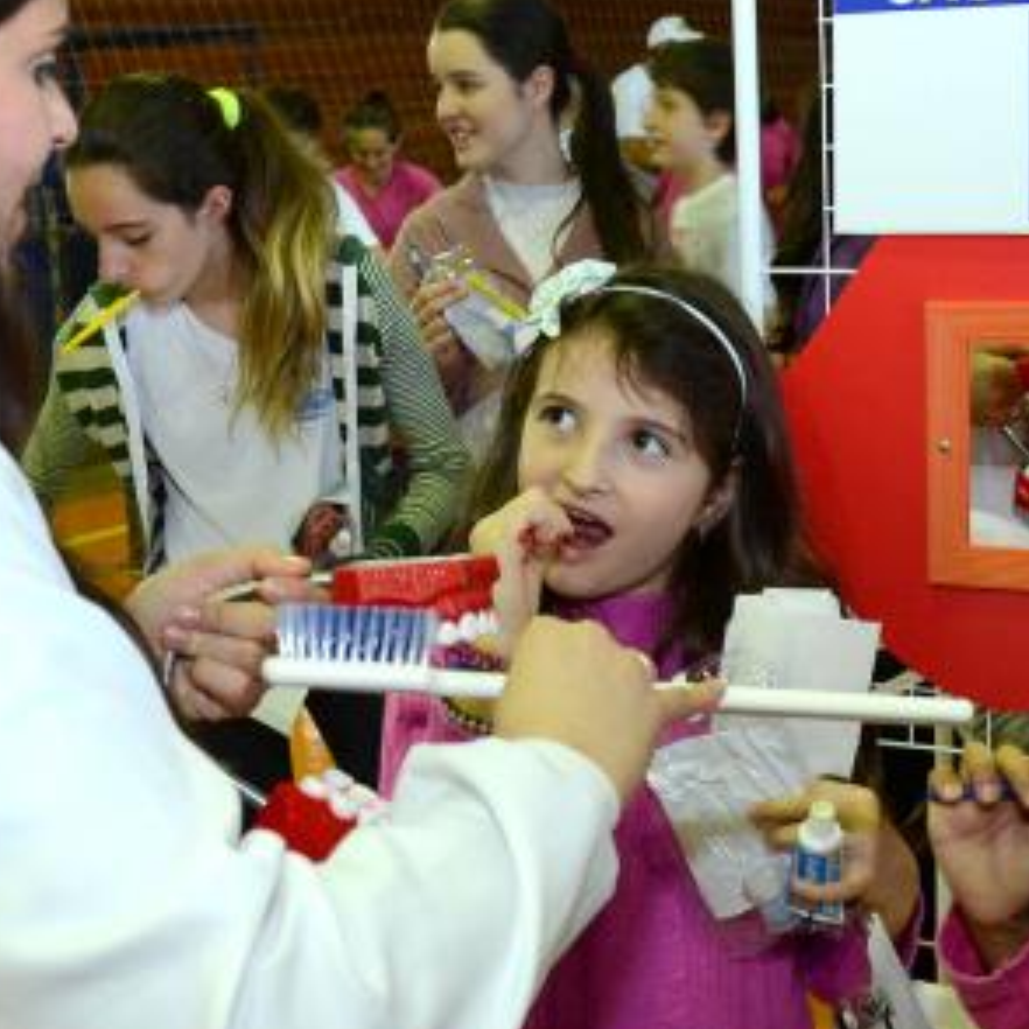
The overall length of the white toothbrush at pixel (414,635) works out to 0.41 m.
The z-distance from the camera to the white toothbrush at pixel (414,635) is 1.72 m.
